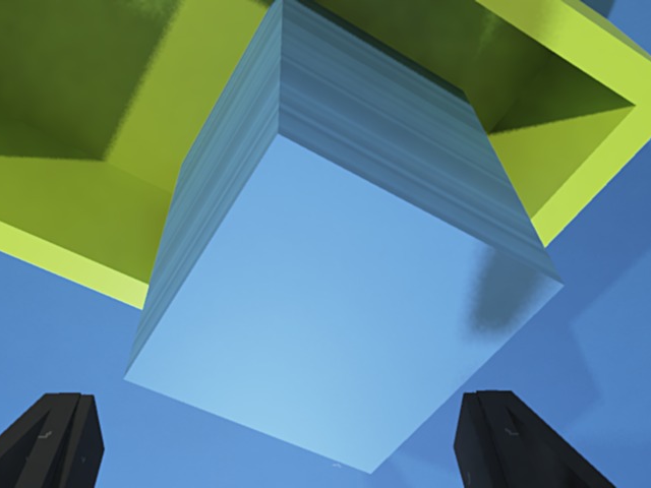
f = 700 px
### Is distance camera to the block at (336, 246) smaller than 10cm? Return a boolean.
True

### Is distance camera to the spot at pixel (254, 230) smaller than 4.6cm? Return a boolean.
False

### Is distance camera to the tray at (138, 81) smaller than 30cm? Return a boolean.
True

